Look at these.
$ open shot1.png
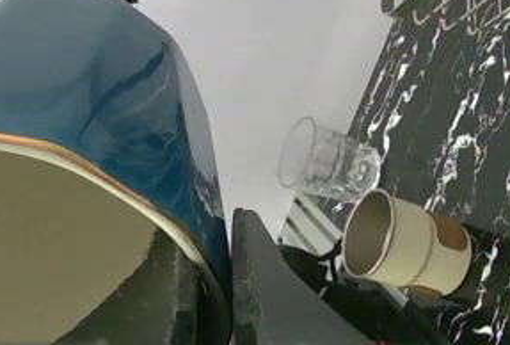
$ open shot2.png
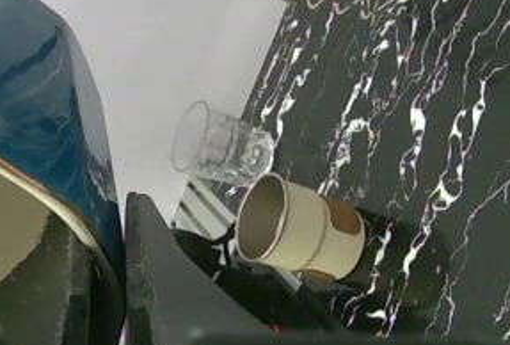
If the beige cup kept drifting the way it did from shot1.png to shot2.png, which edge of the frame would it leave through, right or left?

left

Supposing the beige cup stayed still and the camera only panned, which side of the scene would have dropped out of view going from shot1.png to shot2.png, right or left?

left

